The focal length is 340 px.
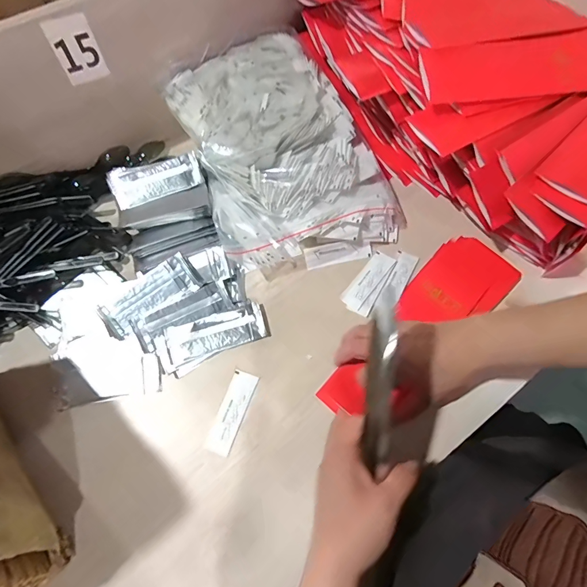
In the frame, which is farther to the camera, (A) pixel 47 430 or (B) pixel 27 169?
(B) pixel 27 169

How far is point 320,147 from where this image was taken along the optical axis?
47.3 cm

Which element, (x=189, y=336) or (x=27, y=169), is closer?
(x=189, y=336)

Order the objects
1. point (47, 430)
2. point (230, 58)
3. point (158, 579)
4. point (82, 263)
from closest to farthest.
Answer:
1. point (158, 579)
2. point (47, 430)
3. point (82, 263)
4. point (230, 58)

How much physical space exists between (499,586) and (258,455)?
241 millimetres

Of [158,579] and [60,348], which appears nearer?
[158,579]

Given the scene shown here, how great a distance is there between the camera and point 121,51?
608mm

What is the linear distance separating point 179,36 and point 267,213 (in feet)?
1.49

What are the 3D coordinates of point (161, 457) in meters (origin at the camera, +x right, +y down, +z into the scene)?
(-0.150, 0.186, 0.389)

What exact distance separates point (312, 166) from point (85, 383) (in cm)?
40.1

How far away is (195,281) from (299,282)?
0.14m

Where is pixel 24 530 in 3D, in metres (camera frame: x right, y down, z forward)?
(-0.231, 0.204, 0.295)

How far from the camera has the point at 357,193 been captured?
49.8cm

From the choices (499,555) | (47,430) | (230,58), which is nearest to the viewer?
(499,555)

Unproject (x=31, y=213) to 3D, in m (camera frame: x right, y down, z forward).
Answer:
(-0.343, -0.105, 0.450)

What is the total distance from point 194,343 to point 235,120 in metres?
0.30

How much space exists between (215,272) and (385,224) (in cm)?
24.2

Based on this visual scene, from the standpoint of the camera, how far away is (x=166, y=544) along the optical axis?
1.149 feet

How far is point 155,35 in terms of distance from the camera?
627 mm

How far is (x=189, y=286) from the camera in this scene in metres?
0.44

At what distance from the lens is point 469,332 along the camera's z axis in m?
0.36

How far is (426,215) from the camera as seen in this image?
1.663 ft

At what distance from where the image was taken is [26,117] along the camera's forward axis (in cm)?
46.3
